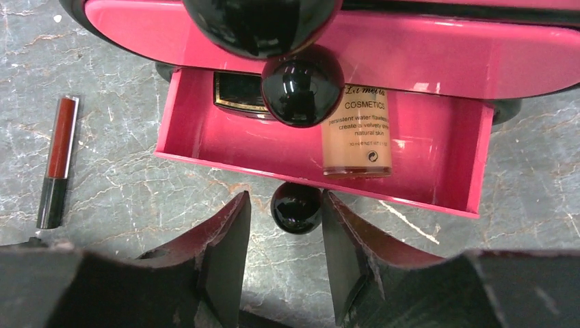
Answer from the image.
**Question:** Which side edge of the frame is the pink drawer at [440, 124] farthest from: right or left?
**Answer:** Left

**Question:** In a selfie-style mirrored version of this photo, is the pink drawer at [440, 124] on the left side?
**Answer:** Yes

